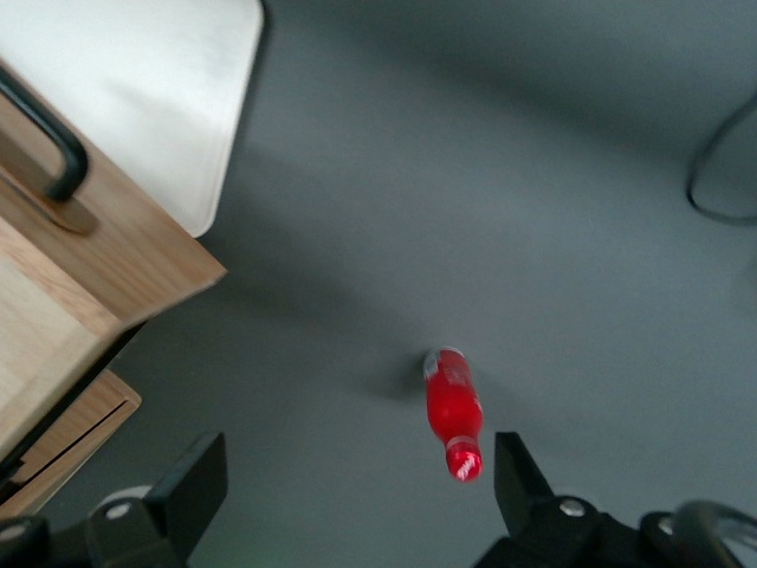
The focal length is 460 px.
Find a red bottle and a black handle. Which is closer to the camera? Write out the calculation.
Red bottle: pixel (455, 417), depth ≈ 40.7 cm
Black handle: pixel (56, 130), depth ≈ 23.4 cm
Comparison: 23.4 < 40.7
Closer: black handle
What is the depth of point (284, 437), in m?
0.575
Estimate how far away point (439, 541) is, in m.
0.608
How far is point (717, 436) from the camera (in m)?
0.559
